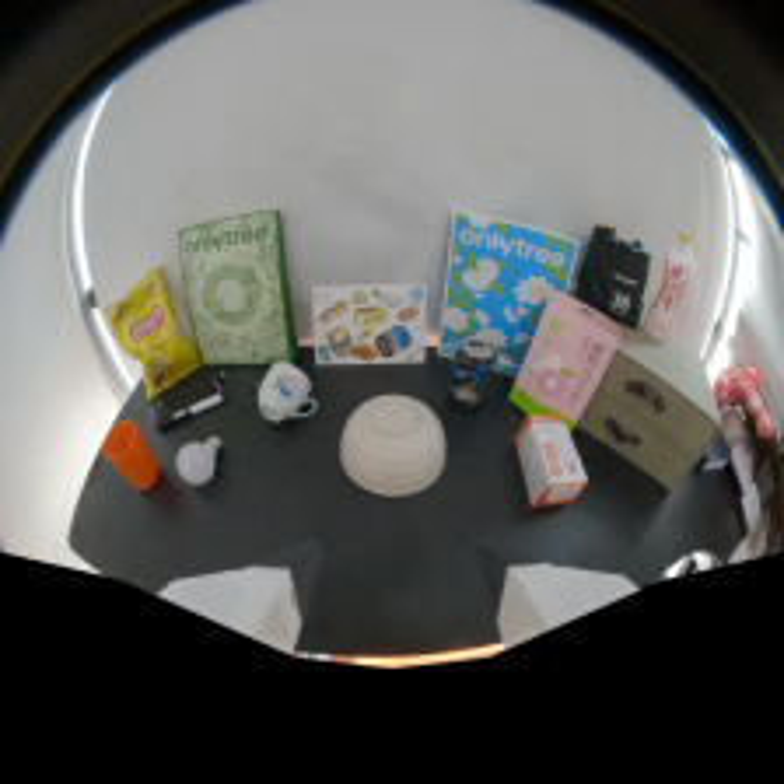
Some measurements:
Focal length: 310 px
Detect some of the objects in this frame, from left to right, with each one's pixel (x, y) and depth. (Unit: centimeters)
yellow chip bag: [145, 323]; 42.8 cm
white light bulb: [197, 463]; 32.8 cm
green box: [236, 285]; 45.8 cm
white mug: [285, 386]; 41.8 cm
white bowl: [390, 446]; 35.1 cm
black can: [470, 365]; 42.9 cm
blue floral box: [502, 274]; 44.7 cm
orange and white box: [554, 470]; 32.9 cm
pink package: [568, 355]; 40.9 cm

